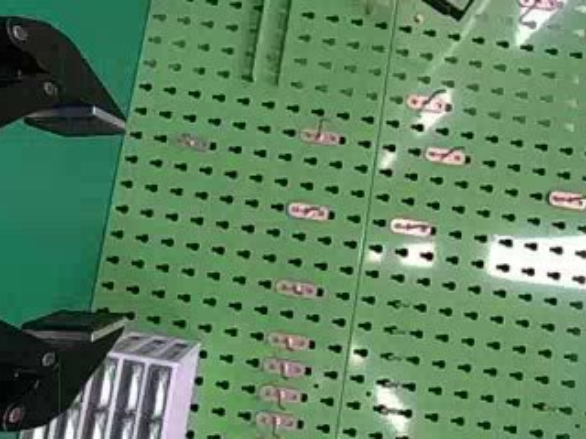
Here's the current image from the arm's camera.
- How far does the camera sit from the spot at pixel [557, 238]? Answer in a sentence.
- The distance from the camera to the spot at pixel [557, 238] is 76 cm.
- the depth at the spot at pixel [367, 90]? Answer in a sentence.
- The spot at pixel [367, 90] has a depth from the camera of 78 cm.
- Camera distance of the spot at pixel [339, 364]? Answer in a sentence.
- The estimated depth of the spot at pixel [339, 364] from the camera is 74 cm.
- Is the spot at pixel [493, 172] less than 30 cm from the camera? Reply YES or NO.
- NO
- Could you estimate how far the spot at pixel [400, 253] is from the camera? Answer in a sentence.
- Measured from the camera, the spot at pixel [400, 253] is 78 cm away.
